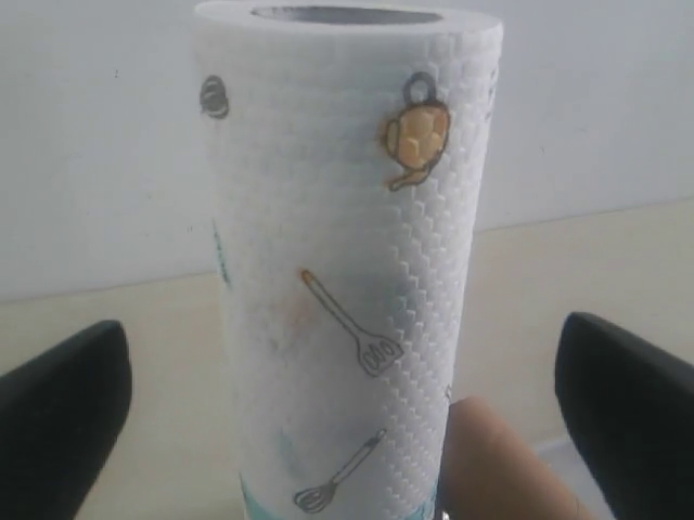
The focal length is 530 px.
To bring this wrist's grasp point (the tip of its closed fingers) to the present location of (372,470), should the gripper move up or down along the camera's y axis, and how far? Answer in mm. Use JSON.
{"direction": "down", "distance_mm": 43}

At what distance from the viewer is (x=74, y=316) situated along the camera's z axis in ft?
1.392

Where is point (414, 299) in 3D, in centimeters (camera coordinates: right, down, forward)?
(1.9, 1.7, 14.3)

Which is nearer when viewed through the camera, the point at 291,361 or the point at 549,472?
the point at 291,361

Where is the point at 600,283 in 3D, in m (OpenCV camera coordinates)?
(0.233, 0.043, 0.491)

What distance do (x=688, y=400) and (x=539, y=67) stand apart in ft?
1.562

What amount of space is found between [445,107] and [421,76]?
1.0cm

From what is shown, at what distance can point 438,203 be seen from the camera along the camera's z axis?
0.132 meters

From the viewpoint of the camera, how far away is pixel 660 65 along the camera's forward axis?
54.9cm

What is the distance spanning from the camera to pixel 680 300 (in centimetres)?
46.9

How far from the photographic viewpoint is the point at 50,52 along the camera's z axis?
36.6cm

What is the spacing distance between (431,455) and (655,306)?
36.1 cm

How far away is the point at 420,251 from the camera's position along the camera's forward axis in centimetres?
13.6

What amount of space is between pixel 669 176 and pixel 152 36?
0.582m

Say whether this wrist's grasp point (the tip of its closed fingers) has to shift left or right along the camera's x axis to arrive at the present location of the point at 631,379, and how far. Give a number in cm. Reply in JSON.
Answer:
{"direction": "right", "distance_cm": 5.0}

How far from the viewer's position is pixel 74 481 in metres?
0.099

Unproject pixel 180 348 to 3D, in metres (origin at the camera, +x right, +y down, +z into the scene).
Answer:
(-0.121, 0.083, 0.394)

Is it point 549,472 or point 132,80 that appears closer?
point 549,472

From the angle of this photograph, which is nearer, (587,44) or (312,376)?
(312,376)

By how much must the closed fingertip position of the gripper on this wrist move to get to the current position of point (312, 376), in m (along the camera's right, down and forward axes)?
(-0.011, 0.008, 0.032)

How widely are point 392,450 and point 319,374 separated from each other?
0.132ft

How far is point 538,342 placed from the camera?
41.0cm

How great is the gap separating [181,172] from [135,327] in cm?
12.7

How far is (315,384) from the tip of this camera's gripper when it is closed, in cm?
3.7

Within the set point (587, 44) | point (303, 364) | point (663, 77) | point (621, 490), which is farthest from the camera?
point (663, 77)

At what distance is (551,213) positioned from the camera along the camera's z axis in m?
0.601

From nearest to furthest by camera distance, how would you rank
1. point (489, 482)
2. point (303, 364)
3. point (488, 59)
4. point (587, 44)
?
point (488, 59) < point (303, 364) < point (489, 482) < point (587, 44)
